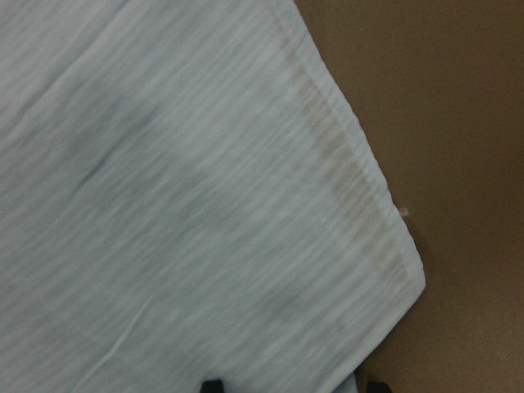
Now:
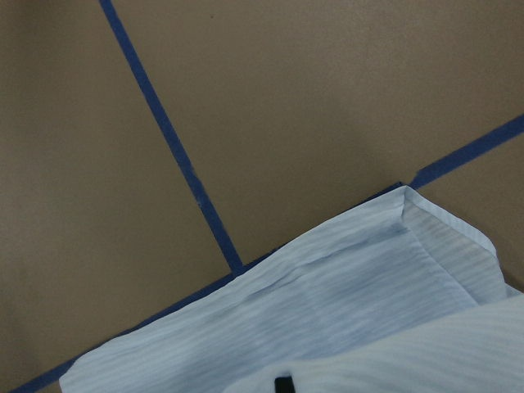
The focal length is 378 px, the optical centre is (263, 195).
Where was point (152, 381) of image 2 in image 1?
out of view
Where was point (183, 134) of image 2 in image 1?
out of view
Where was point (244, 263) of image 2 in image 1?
out of view
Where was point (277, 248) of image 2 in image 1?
out of view
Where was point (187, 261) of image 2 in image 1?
out of view
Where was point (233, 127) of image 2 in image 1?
out of view
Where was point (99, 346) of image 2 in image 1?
out of view
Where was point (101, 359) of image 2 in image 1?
out of view
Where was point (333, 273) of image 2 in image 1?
out of view
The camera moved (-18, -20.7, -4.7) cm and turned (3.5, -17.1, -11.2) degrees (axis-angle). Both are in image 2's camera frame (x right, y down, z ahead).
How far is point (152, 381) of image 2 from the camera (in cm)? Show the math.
In image 1: out of view, so can't triangulate
Estimated depth ≈ 27.4 cm
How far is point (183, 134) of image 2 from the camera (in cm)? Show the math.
In image 1: out of view, so can't triangulate
Estimated depth ≈ 29.1 cm
